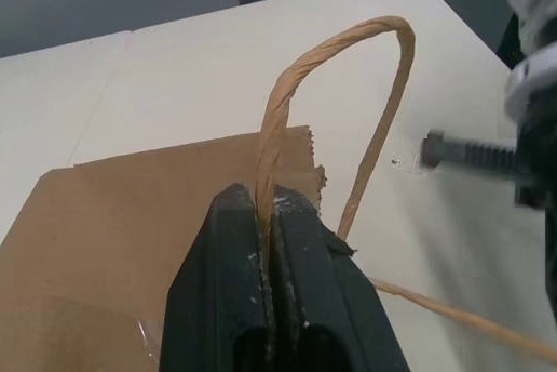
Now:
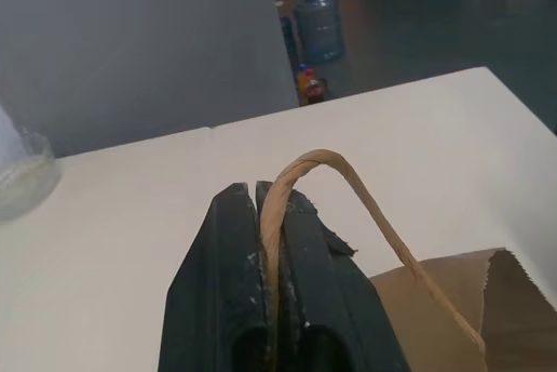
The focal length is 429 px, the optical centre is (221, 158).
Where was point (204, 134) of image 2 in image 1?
[124, 38]
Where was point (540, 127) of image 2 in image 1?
[453, 18]
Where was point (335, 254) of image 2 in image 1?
on the gripper
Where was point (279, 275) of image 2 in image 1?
on the gripper
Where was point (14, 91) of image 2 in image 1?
out of view
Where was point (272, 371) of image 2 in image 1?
on the gripper
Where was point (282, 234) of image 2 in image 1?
on the gripper
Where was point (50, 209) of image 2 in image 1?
out of view
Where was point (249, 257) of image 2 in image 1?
on the gripper
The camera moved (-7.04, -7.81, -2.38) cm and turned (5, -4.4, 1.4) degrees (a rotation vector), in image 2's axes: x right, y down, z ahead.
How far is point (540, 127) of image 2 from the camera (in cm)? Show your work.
Match in image 1: (453, 18)
Lens distortion: small
With the camera's turn undone = (453, 18) rotated by (-5, 4.4, -1.4) degrees = (488, 47)
Disparity in y = 47 − 127 = -80 px
Pixels from centre = 47 − 158 = -111 px
Depth = (focal length × move down − pixels from centre × move ahead) ÷ disparity = (429 × (-7.81) − (-111) × (-2.38)) ÷ (-80) = (-3350.49 − 264.18) ÷ (-80) = -3614.67 ÷ (-80) = 45.2 cm
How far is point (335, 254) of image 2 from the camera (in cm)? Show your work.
Match in image 1: it moves with the camera, so can't triangulate
Depth ≈ 6.9 cm
